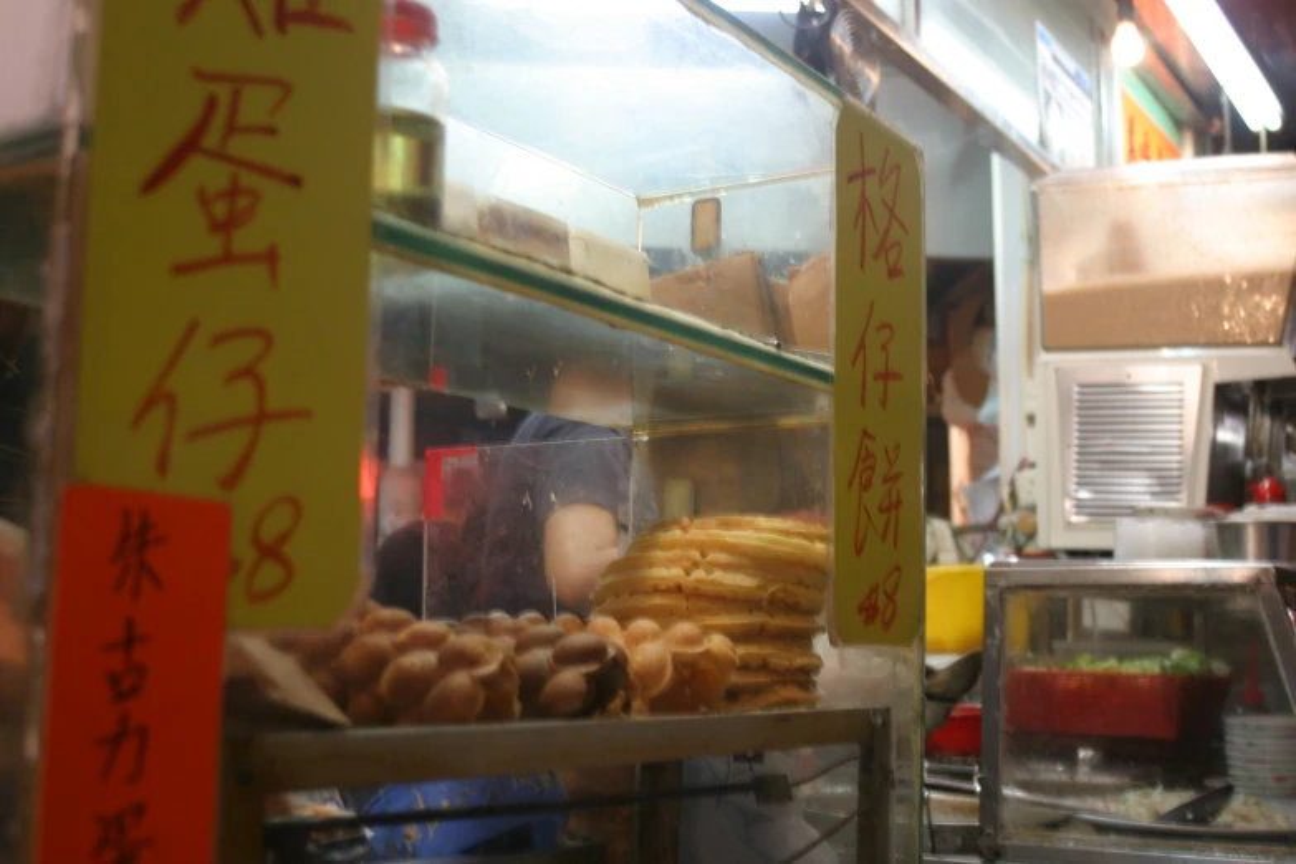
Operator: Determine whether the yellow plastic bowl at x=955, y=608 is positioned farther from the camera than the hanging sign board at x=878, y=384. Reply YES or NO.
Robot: YES
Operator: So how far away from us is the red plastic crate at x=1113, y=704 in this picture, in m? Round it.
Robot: About 2.38m
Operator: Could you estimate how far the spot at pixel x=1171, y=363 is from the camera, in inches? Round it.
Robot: About 131in
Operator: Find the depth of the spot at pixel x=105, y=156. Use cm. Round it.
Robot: About 119cm
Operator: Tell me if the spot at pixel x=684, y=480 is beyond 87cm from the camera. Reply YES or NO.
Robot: YES
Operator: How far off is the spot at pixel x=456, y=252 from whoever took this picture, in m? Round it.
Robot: About 1.35m
